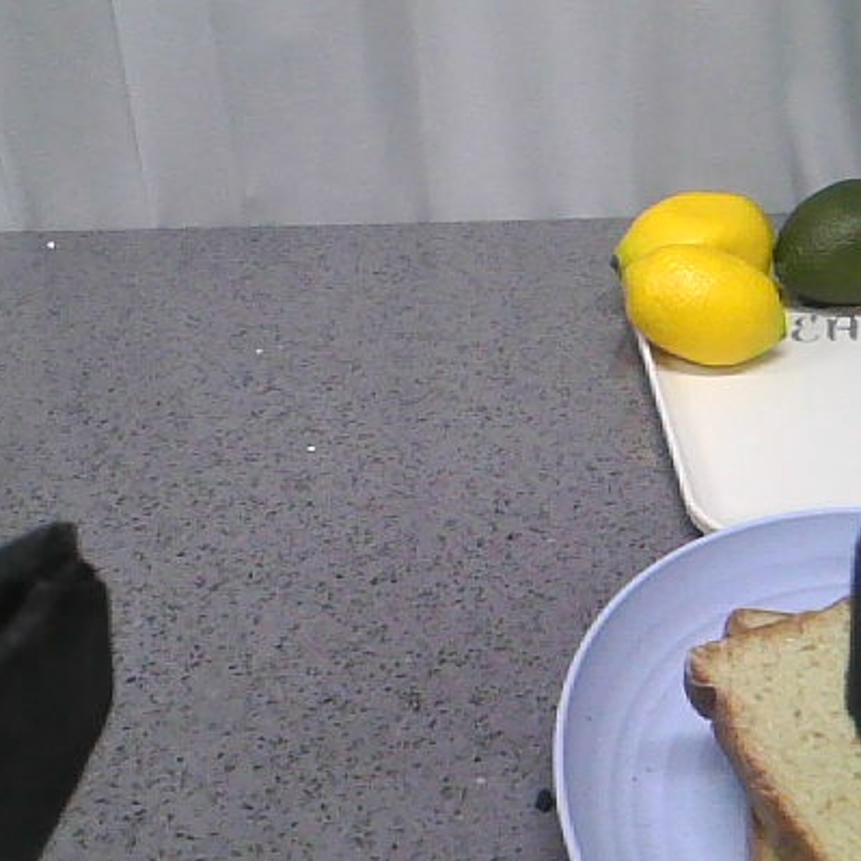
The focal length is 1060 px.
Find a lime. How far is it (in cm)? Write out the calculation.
Position in the image: (851, 240)
Endpoints: (852, 180), (852, 305)
Span in the image = 305 - 180 = 125 px
Actual span ~ 6.6 cm
Depth = focal length * actual span / span in the image = 1060 * 6.6 / 125 = 56.0 cm
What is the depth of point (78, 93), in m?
0.661
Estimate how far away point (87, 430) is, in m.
0.493
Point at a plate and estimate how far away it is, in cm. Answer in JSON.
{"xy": [644, 754], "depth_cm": 31.4}
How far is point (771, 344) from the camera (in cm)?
52.1
